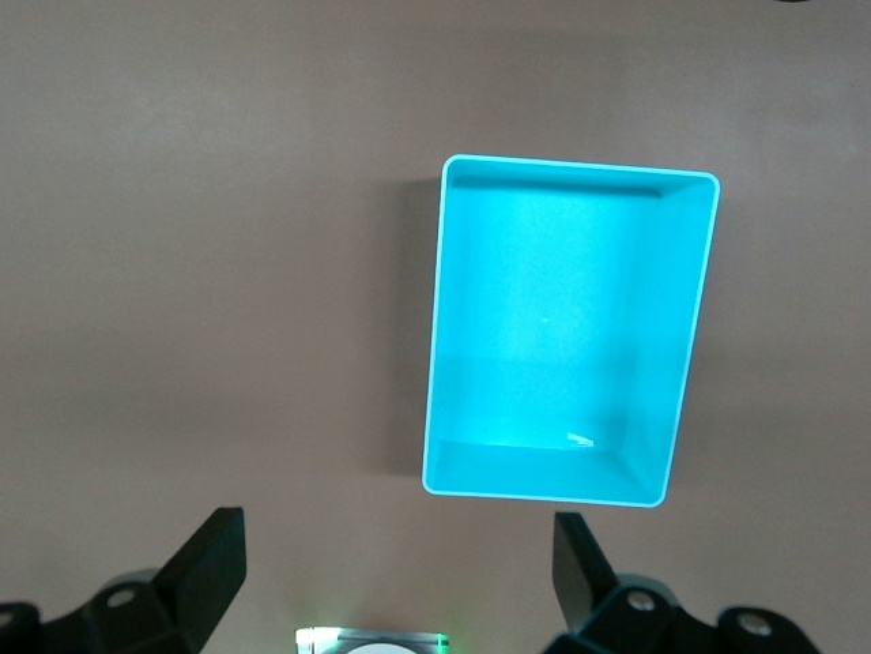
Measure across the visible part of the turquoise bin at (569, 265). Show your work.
Real span ≈ 26.0 cm
Opposite edges: (433, 323), (692, 341)
Apparent span = √((692 − 433)² + (341 − 323)²) = 260 px
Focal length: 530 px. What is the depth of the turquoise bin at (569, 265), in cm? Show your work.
Depth = focal length × real span / apparent span = 530 × 26.0 / 260 = 53.0 cm
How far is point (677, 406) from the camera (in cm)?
50.7
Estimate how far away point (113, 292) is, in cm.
57.2
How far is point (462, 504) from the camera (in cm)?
62.4
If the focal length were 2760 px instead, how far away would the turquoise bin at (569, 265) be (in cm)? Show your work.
Depth = focal length × real span / apparent span = 2760 × 26.0 / 260 = 276.0 cm
